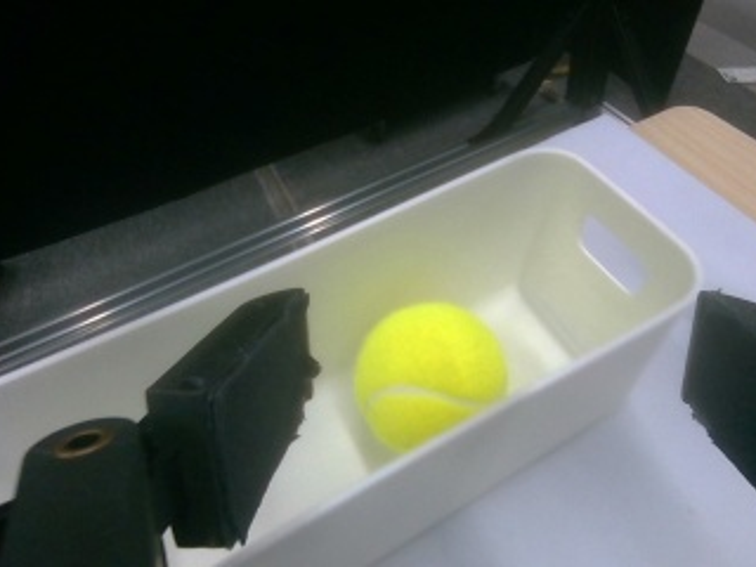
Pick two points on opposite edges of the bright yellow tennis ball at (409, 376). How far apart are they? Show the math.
Actual size ≈ 6.3 cm
Edges: (360, 403), (490, 332)
Size in pixels = √((490 - 360)² + (403 - 332)²) = 148 px
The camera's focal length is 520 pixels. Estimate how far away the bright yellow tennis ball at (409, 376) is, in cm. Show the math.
Distance from the camera = focal length × actual size / size in pixels = 520 × 6.3 / 148 = 22.1 cm
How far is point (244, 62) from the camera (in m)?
1.00
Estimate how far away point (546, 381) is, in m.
0.16
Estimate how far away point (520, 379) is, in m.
0.26
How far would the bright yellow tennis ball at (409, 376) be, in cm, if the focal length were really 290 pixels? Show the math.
Distance from the camera = focal length × actual size / size in pixels = 290 × 6.3 / 148 = 12.3 cm
